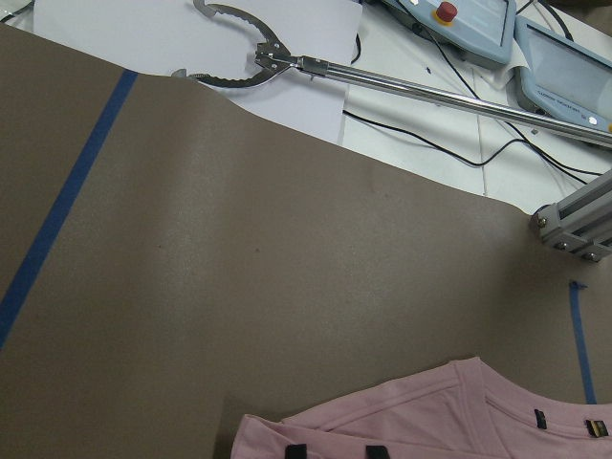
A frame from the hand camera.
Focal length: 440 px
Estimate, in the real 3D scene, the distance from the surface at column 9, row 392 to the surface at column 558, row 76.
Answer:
It's about 83.5 cm.
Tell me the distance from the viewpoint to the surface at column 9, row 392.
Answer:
The depth is 21.6 cm.
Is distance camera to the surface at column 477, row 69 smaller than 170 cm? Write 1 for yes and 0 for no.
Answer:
1
